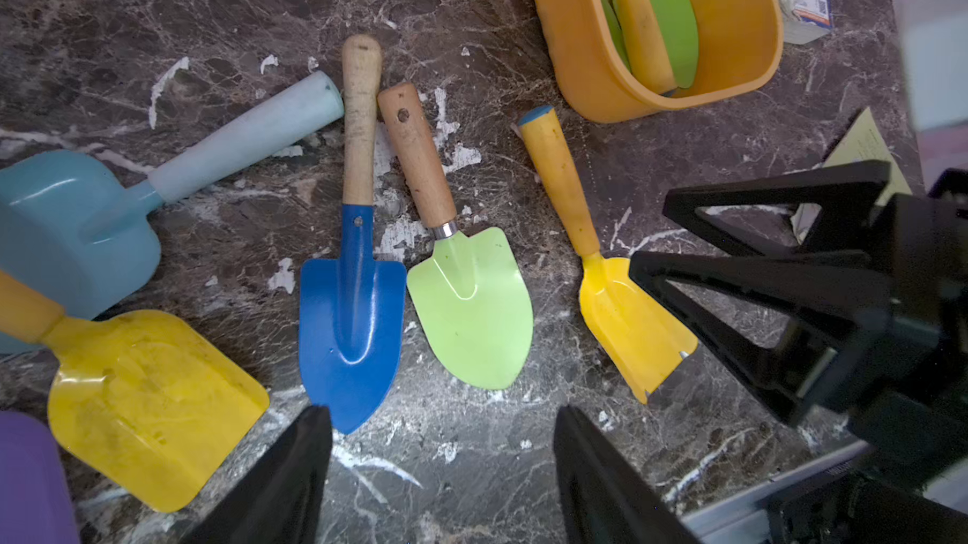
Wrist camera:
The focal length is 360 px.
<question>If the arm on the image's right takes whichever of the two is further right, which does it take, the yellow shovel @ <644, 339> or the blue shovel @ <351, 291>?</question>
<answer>the yellow shovel</answer>
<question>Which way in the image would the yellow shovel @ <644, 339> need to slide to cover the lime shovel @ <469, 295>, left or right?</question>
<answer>left</answer>
